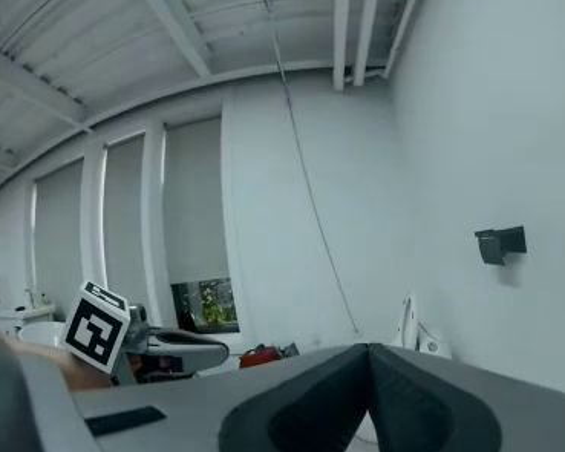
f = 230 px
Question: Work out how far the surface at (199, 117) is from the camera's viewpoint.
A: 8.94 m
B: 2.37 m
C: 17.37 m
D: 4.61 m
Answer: B

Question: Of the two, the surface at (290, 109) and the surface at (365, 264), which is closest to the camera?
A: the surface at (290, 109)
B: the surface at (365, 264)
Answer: B

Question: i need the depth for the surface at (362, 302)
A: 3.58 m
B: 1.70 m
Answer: B

